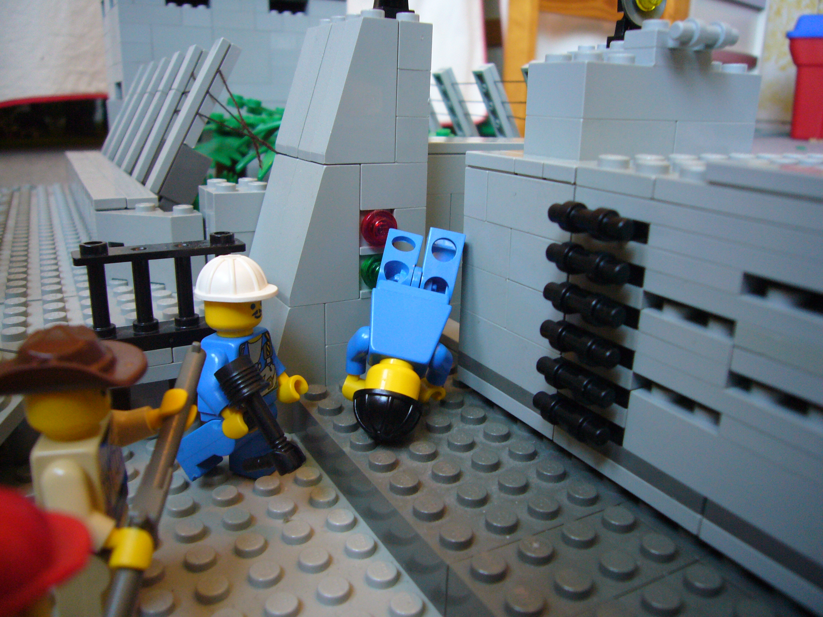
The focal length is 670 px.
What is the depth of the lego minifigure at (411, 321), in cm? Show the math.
Edge pixels: (413, 233), (388, 441)
Actual size ≈ 4.2 cm
Apparent size = √((413 − 388)² + (441 − 233)²) = 209 px
Depth = focal length × actual size / apparent size = 670 × 4.2 / 209 = 13.5 cm
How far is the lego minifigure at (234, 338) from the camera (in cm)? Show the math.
Edge pixels: (254, 261), (234, 471)
Actual size ≈ 3.9 cm
Apparent size = √((254 − 234)² + (471 − 261)²) = 211 px
Depth = focal length × actual size / apparent size = 670 × 3.9 / 211 = 12.4 cm
